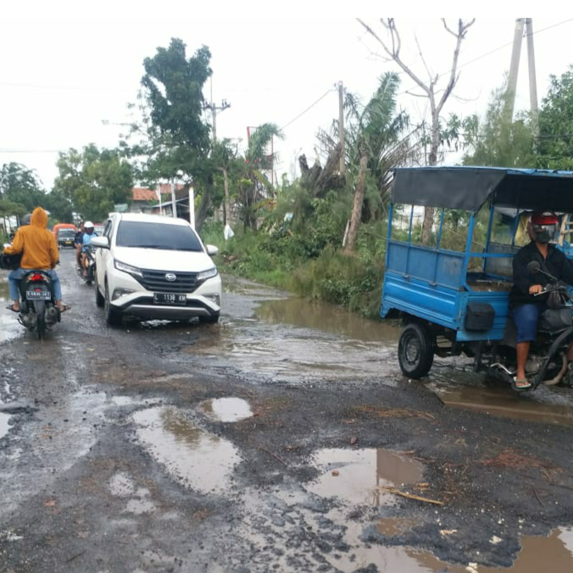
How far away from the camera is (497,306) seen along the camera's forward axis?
6.08 meters

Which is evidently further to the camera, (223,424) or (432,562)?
(223,424)

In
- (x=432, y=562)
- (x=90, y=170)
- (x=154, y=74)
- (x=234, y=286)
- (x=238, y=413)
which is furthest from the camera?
(x=90, y=170)

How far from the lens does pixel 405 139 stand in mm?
17375

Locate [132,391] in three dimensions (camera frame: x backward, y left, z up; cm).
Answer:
(-614, 156, -106)

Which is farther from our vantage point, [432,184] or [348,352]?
[348,352]

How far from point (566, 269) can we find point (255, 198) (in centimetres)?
2203

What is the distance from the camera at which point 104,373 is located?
6.83m

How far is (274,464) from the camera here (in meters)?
4.40

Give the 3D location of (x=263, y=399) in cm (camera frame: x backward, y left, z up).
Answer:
(-598, 23, -112)

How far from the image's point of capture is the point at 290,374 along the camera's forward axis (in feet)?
23.1

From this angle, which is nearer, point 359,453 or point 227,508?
point 227,508

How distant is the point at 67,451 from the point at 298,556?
2.20m

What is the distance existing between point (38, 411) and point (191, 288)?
4166mm

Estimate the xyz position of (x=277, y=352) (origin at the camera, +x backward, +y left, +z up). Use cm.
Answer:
(-831, 12, -90)

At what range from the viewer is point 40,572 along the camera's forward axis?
9.89 feet

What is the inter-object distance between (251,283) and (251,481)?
47.1 ft

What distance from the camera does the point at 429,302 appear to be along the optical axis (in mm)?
6426

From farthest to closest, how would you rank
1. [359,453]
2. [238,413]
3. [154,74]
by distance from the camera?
[154,74], [238,413], [359,453]

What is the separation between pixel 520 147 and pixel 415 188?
297 inches

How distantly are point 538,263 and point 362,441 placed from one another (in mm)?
2461

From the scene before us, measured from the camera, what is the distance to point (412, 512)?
3746mm

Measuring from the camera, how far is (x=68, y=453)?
453cm
